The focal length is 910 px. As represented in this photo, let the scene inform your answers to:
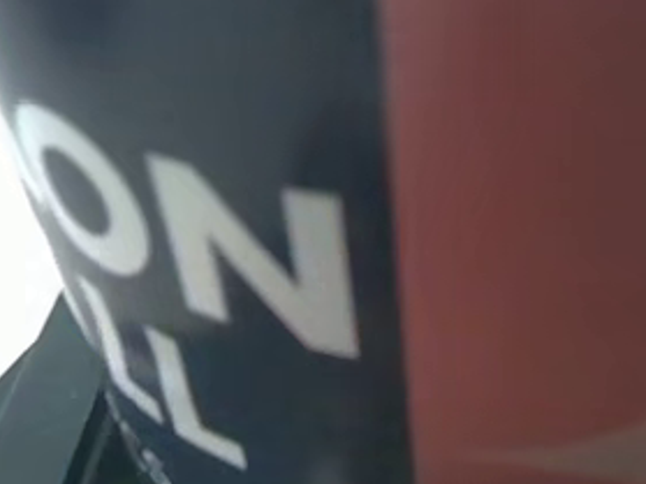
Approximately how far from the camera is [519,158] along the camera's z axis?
42 mm

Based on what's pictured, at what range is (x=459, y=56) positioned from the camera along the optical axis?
4.0 cm

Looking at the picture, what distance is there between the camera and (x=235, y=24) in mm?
42

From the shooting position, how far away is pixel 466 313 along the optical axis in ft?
0.157

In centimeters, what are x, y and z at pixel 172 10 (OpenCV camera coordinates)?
(-0.7, -1.1, 4.3)

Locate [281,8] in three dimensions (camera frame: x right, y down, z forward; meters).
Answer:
(-0.002, -0.010, 0.041)

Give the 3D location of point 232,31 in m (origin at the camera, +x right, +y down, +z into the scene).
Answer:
(-0.004, -0.010, 0.042)

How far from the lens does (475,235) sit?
0.147ft

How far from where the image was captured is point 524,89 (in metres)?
0.040

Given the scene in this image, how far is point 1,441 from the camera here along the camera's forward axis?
65mm

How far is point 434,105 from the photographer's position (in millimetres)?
41

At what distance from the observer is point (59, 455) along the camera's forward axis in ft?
0.206
